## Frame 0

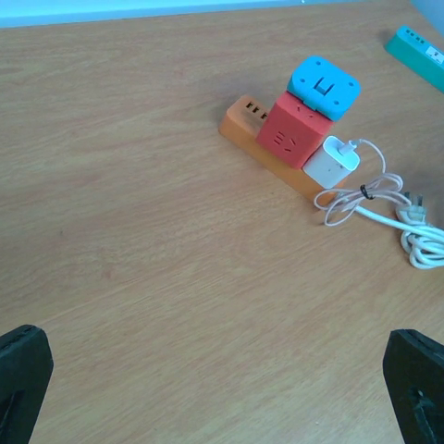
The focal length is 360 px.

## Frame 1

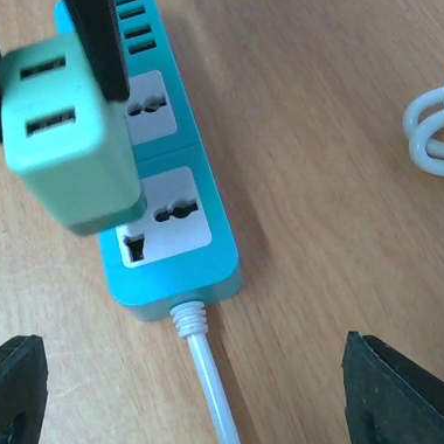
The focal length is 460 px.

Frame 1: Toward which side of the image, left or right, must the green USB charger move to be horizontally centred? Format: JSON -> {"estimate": "right"}
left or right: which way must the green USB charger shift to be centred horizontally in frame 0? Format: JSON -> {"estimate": "left"}
